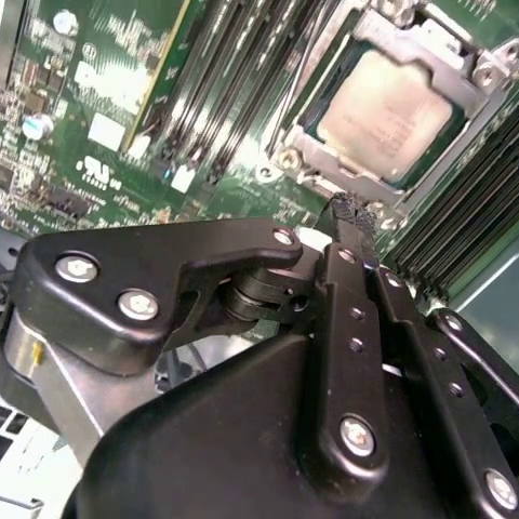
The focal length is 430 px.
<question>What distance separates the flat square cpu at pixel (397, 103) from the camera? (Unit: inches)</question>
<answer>6.6 in.</answer>
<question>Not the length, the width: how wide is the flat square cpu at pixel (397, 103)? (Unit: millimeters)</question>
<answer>43 mm.</answer>
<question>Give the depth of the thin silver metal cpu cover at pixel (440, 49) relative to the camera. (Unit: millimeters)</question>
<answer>157 mm.</answer>
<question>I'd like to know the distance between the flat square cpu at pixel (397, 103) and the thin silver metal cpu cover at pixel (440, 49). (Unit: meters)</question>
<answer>0.024 m.</answer>
